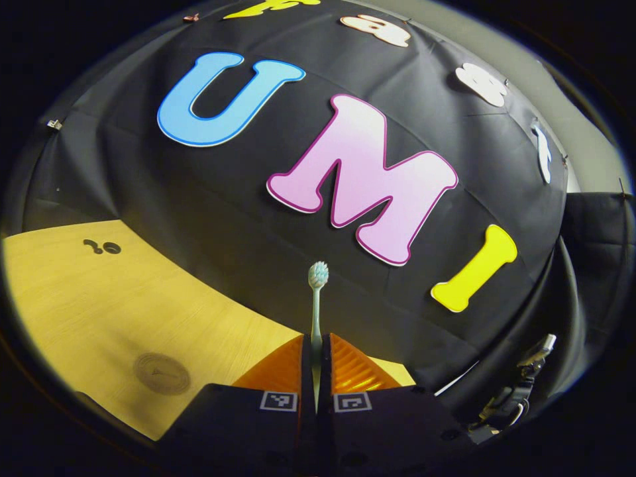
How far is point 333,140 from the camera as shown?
1.271 ft

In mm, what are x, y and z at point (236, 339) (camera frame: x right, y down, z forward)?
(-178, 248, 387)

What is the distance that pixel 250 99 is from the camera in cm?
34.5

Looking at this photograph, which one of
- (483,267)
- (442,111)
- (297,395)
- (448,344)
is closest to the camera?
(297,395)

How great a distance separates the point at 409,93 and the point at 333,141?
26.3 centimetres

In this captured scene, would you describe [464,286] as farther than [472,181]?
Yes

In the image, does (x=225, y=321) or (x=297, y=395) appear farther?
(x=225, y=321)

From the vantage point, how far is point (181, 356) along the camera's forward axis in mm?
255

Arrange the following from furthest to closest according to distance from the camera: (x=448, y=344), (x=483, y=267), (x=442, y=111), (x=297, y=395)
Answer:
(x=448, y=344) > (x=483, y=267) > (x=442, y=111) > (x=297, y=395)

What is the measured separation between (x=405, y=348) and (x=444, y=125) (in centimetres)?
74.2

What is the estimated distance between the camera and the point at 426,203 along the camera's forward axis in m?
0.434

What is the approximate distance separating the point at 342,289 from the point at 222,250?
0.303 metres

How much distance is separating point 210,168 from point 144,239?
13.68 inches

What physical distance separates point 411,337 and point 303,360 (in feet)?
1.956

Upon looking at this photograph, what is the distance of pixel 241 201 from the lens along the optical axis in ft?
1.385

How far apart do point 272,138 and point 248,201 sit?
0.517 feet

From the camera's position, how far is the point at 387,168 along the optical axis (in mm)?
409

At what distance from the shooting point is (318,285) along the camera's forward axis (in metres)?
0.170

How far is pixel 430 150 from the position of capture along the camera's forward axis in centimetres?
40.4

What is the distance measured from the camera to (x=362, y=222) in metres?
0.441

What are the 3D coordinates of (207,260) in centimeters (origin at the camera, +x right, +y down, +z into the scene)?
(-27.7, 6.2, 47.9)

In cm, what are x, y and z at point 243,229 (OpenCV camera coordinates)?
(-16.3, -2.3, 44.3)

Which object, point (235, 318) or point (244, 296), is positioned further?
point (244, 296)
